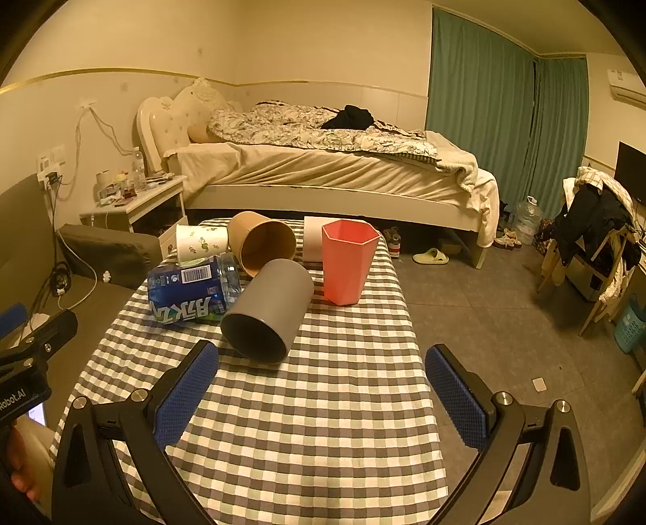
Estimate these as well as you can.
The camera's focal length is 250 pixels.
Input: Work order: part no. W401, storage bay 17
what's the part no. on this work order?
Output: W401
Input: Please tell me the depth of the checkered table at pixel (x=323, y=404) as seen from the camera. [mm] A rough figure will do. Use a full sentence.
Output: The distance from the camera to the checkered table at pixel (x=323, y=404) is 206 mm.
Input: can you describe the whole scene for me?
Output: A bedroom seen from behind a pair of black gripper jaws with blue pads. In front is a surface with a black-and-white checkered cloth holding several cups, a clear bottle and a blue pack. Behind it are an unmade bed, teal curtains and a chair piled with clothes.
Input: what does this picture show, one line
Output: A gripper facing a checkered tabletop with cups and a blue pack on it, in a bedroom with an unmade bed.
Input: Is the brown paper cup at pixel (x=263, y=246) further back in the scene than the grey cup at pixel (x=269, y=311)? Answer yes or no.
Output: yes
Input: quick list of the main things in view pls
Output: cups, bottle, blue pack, checkered tablecloth, bed, curtains, chair, gripper jaws
